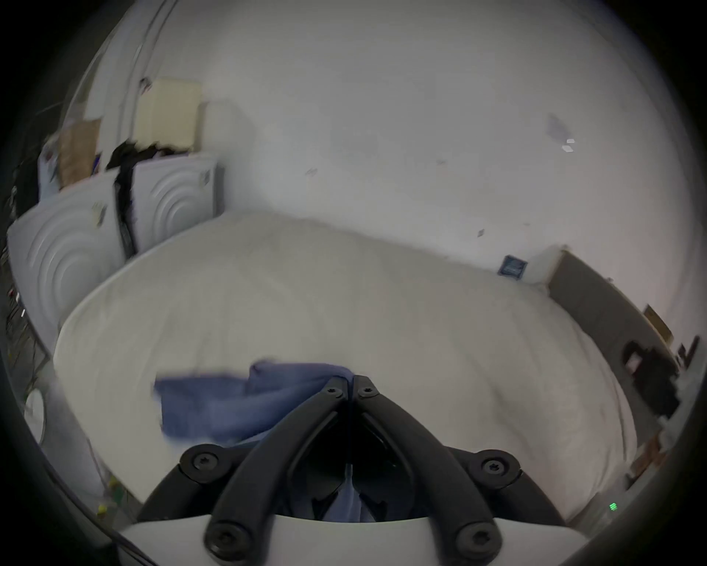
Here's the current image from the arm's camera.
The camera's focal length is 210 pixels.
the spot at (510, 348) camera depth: 487 mm
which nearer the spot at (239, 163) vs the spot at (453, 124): the spot at (453, 124)
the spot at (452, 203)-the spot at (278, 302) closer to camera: the spot at (278, 302)
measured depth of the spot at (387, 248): 938 mm
